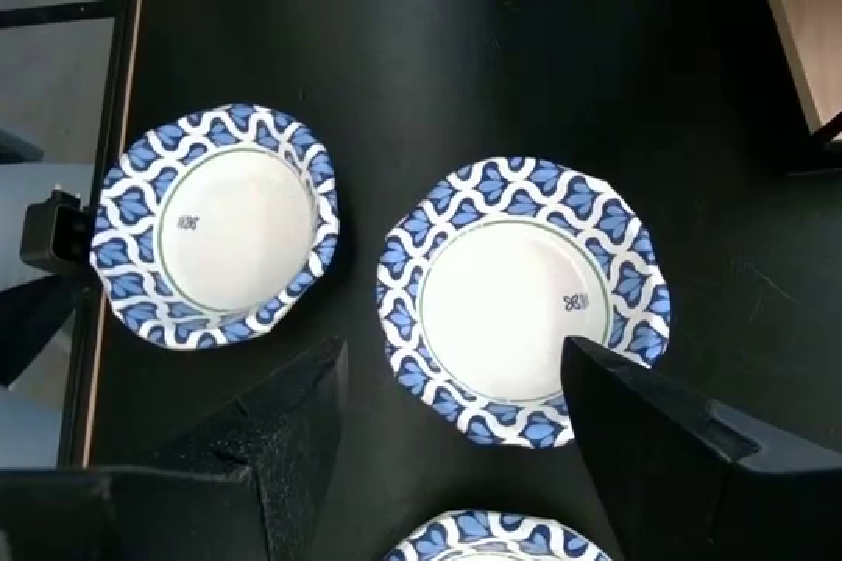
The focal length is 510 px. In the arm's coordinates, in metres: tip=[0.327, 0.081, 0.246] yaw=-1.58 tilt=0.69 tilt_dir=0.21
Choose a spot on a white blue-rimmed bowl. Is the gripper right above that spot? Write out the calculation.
White blue-rimmed bowl: at (214, 240)
Going straight down, the gripper lands at: (497, 413)
Offset right in the picture ~ -0.216 m
Offset up in the picture ~ 0.133 m
Picture right, in the arm's axes = (cos(yaw), sin(yaw)) = (cos(-1.58), sin(-1.58)) = (-0.009, -1.000)
Picture up, in the arm's axes = (-sin(yaw), cos(yaw)) = (1.000, -0.009)
Move = offset right * picture right + offset up * picture up = -0.216 * (-0.009, -1.000) + 0.133 * (1.000, -0.009) = (0.135, 0.215) m
Target = tip + move = (0.327, 0.081) + (0.135, 0.215) = (0.462, 0.296) m
Length of the move = sqrt(0.135**2 + 0.215**2) = 0.254 m
Lined up (within 0.02 m)? 0.254 >= 0.02, so no
